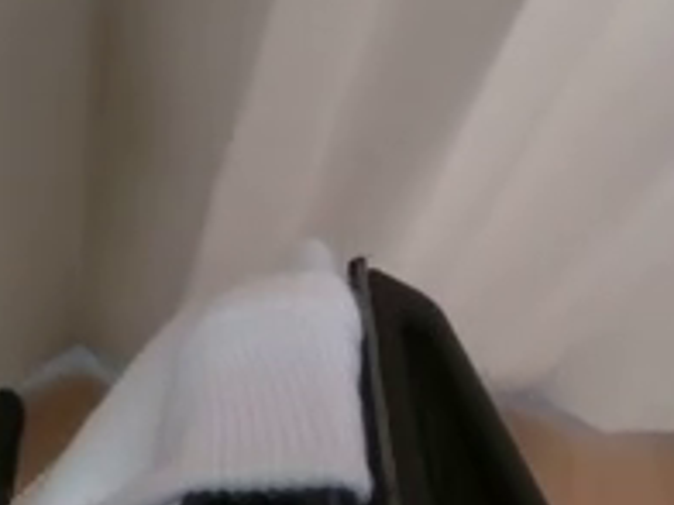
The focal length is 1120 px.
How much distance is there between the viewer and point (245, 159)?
0.881 m

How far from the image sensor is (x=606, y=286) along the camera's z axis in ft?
3.631

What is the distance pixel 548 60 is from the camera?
2.499 ft

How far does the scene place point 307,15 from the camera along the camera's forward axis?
29.30 inches

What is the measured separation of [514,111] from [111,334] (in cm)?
62.1

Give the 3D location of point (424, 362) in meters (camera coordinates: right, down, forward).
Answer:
(0.010, 0.012, 0.121)

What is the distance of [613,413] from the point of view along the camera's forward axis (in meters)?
1.441

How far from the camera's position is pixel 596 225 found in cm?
99.0

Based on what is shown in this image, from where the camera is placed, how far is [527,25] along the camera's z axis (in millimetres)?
720

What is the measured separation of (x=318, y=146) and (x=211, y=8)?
198mm

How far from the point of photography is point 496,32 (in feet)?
2.393

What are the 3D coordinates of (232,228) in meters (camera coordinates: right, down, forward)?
(-0.092, -0.018, 0.988)

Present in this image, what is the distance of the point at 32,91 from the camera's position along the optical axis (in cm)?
85.9

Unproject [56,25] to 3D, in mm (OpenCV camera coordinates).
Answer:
(-202, -162, 809)

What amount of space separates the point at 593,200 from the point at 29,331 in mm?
628

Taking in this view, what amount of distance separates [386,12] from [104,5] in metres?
0.202
